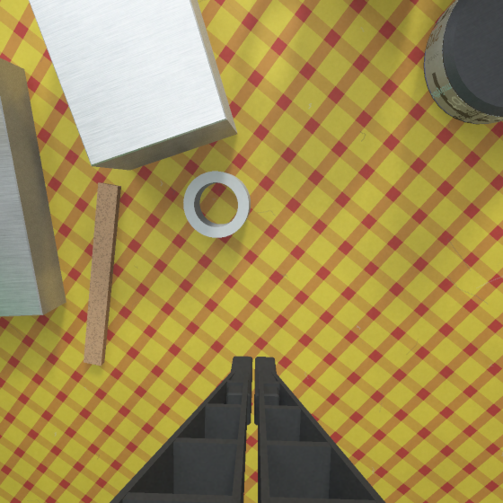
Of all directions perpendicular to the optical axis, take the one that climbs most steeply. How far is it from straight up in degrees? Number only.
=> 78
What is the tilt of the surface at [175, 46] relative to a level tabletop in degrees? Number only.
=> 0
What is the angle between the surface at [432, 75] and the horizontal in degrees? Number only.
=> 90
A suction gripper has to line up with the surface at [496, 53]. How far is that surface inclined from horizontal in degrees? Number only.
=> 0
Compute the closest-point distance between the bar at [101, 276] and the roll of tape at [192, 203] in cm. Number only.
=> 5.5
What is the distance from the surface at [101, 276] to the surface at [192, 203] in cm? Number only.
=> 10.0
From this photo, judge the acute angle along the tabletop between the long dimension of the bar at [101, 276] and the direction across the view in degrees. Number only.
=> 80
